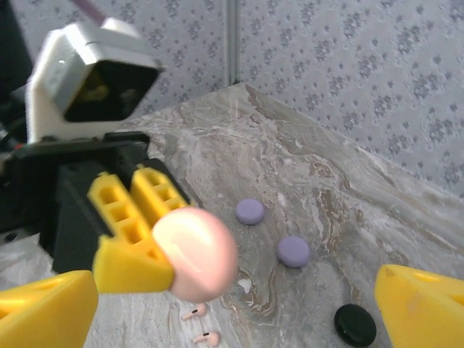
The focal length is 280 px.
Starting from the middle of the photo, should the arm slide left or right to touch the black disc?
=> right
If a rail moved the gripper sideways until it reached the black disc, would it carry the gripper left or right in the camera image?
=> right
